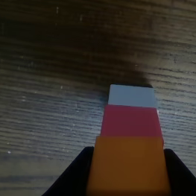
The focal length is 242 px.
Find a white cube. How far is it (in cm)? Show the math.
Pixel: (132, 96)
Edge pixels: (109, 94), (155, 98)
Span in the image = sqrt((155 - 109)**2 + (98 - 94)**2) = 46 px
Physical span ~ 2.5 cm
Depth = focal length * physical span / span in the image = 242 * 2.5 / 46 = 13.2 cm
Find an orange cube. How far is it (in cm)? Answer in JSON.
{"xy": [129, 162], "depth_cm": 8.2}
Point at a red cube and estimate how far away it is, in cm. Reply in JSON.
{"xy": [131, 121], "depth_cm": 10.6}
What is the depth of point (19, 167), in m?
0.165
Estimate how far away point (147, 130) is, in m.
0.102
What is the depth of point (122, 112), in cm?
11.3
